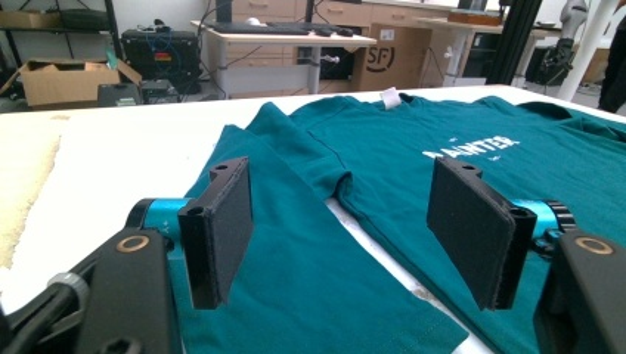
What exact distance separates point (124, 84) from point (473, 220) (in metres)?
1.85

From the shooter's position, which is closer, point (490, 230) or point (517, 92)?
point (490, 230)

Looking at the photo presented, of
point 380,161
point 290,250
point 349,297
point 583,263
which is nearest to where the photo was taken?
point 583,263

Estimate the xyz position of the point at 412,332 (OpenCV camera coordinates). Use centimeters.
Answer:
(4.5, 7.1, 14.6)

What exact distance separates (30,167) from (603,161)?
0.56m

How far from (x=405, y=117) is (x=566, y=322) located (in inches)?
14.49

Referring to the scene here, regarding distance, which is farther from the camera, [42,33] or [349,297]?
[42,33]

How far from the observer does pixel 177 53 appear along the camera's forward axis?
217.7 cm

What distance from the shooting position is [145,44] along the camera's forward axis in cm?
213.3

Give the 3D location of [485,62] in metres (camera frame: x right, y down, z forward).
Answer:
(1.316, -0.878, 2.440)

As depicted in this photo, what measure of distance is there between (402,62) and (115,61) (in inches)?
81.92

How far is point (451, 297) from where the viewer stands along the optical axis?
164mm

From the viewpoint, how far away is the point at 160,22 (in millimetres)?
2446

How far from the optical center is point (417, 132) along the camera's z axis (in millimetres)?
375

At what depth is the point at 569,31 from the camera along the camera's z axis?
2258 mm

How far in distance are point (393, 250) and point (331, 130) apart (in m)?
0.19

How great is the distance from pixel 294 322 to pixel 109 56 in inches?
105.61

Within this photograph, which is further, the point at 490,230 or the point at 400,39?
the point at 400,39

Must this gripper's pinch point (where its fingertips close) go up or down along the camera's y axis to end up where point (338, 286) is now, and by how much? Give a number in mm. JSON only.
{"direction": "down", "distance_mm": 50}

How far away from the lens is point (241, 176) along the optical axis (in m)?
0.10

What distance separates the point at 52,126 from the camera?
1.130ft

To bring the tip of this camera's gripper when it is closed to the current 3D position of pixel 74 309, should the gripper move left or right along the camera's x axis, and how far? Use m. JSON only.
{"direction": "left", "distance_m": 0.055}

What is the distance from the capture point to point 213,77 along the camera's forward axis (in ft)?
6.97

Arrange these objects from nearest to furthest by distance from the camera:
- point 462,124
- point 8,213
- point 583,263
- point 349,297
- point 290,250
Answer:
point 583,263 → point 349,297 → point 290,250 → point 8,213 → point 462,124

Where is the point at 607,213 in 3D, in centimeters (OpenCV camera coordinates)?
(23.4, 2.9, 25.3)

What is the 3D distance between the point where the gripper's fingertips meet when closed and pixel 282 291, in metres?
0.07

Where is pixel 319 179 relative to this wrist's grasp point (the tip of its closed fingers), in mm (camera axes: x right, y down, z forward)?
(-5, -6, 128)
